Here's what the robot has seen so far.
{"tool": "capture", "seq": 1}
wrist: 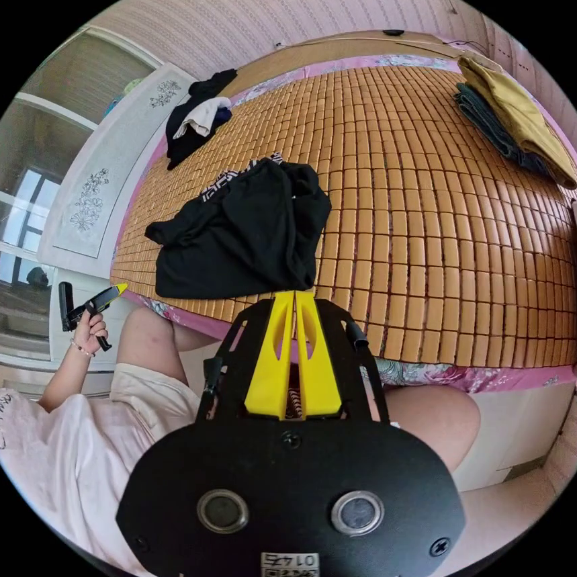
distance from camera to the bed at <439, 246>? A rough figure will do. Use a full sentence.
The distance from the camera to the bed at <439, 246> is 20cm.
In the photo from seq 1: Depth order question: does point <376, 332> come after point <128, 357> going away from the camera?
No
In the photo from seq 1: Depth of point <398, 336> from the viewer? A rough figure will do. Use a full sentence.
The picture puts point <398, 336> at a depth of 21cm.
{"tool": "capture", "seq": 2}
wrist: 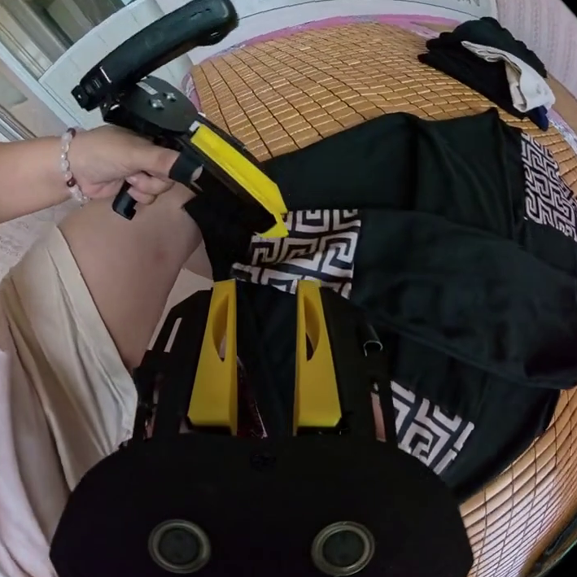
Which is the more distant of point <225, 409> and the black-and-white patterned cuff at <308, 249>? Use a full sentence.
Of point <225, 409> and the black-and-white patterned cuff at <308, 249>, the more remote from the camera is the black-and-white patterned cuff at <308, 249>.
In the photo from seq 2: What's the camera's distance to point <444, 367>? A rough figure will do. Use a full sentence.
The z-distance from the camera to point <444, 367> is 17cm.
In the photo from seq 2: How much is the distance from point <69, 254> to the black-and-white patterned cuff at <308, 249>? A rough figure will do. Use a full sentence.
The black-and-white patterned cuff at <308, 249> lies at a distance from point <69, 254> of about 26cm.
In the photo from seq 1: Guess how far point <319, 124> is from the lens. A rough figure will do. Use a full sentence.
The camera is separated from point <319, 124> by 34cm.
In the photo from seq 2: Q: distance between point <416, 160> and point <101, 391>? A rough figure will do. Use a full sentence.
A straight line from point <416, 160> to point <101, 391> would be 44cm long.
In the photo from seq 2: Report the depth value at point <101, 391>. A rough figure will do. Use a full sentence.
Point <101, 391> sits 17cm from the camera.
